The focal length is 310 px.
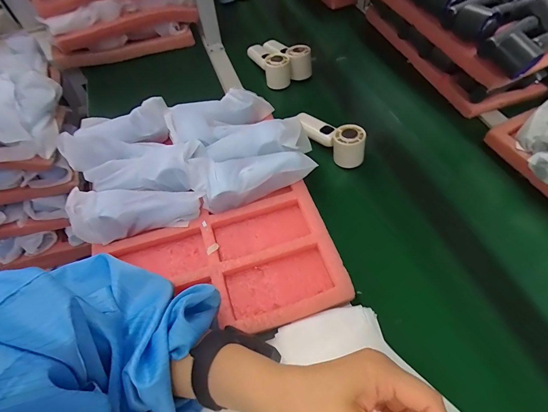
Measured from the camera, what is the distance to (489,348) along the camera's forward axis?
1.502 ft

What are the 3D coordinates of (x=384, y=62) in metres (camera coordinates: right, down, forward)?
(0.335, -0.433, 0.935)

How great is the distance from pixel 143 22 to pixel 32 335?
2.393 feet

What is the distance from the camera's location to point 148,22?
722 millimetres

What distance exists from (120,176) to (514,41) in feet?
2.160

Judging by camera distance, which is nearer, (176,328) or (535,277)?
(176,328)

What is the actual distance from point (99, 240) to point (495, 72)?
71.8 centimetres

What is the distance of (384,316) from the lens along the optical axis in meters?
0.495

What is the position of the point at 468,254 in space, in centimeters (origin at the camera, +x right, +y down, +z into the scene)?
(30.2, 7.4, 47.9)

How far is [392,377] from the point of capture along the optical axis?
0.715 feet

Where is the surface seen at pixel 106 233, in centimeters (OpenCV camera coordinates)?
(-23.8, 3.8, 44.0)

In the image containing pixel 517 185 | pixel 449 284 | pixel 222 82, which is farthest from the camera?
pixel 222 82

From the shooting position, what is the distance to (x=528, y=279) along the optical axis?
57.8 cm

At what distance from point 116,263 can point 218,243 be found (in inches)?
5.71

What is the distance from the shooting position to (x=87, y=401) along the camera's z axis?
0.225m

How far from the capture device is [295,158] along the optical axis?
0.476 m

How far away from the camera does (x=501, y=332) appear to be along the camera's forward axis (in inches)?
17.93

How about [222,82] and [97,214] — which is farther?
[222,82]

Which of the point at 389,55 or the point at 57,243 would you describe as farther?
the point at 389,55

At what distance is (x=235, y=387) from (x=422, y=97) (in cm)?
89.6

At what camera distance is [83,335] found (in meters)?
0.245

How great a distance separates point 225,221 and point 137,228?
12.8 centimetres

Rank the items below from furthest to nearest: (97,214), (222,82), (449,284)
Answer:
1. (222,82)
2. (449,284)
3. (97,214)
